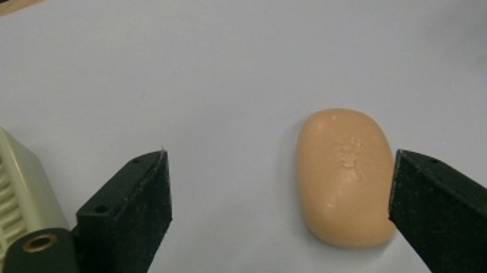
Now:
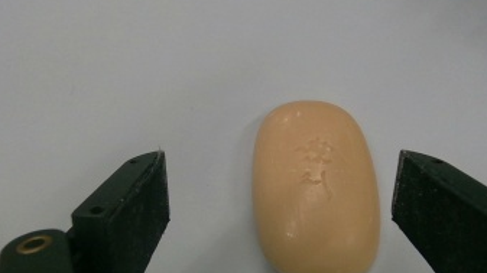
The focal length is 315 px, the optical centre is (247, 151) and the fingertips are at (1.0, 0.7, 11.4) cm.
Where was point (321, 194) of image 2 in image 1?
[353, 177]
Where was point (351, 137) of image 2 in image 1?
[376, 137]
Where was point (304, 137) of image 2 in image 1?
[338, 135]
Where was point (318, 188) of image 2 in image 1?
[351, 172]
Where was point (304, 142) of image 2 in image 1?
[339, 138]
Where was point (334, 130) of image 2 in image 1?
[362, 131]
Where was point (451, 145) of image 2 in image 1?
[457, 150]
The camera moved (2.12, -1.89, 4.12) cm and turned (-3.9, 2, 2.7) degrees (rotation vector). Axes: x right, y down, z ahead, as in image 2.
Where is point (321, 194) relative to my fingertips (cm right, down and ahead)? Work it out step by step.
In image 1: (353, 177)
Lens distortion: small
Corrected for the turn = (353, 177) rotated by (3.9, -2, -2.7) degrees = (341, 151)
Parallax in y = 151 − 194 = -43 px
Pixels from centre = 151 − 151 = 0 px
Depth = (focal length × move down − pixels from centre × move ahead) ÷ parallax = (315 × (-1.89) − 0 × 4.12) ÷ (-43) = (-595.35 − 0) ÷ (-43) = -595.35 ÷ (-43) = 13.8 cm
Right of the camera = (x − centre x) × depth ÷ focal length = (321 − 247) × 13.8 ÷ 315 = 3.2 cm
Down from the camera = (y − centre y) × depth ÷ focal length = (194 − 151) × 13.8 ÷ 315 = 1.9 cm
Offset = (right, down, depth) − fingertips = (3.2, 1.9, 13.8) − (1.0, 0.7, 11.4) = (2.2, 1.2, 2.4) cm
Between the fingers? no
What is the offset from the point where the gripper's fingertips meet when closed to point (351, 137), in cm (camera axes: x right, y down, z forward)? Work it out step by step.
In image 1: (376, 137)
Lens distortion: small
Corrected for the turn = (376, 137) rotated by (3.9, -2, -2.7) degrees = (363, 110)
Parallax in y = 110 − 137 = -27 px
Pixels from centre = 110 − 151 = -41 px
Depth = (focal length × move down − pixels from centre × move ahead) ÷ parallax = (315 × (-1.89) − (-41) × 4.12) ÷ (-27) = (-595.35 − (-168.92)) ÷ (-27) = -426.43 ÷ (-27) = 15.8 cm
Right of the camera = (x − centre x) × depth ÷ focal length = (351 − 247) × 15.8 ÷ 315 = 5.2 cm
Down from the camera = (y − centre y) × depth ÷ focal length = (137 − 151) × 15.8 ÷ 315 = -0.7 cm
Offset = (right, down, depth) − fingertips = (5.2, -0.7, 15.8) − (1.0, 0.7, 11.4) = (4.2, -1.4, 4.4) cm
Between the fingers? no
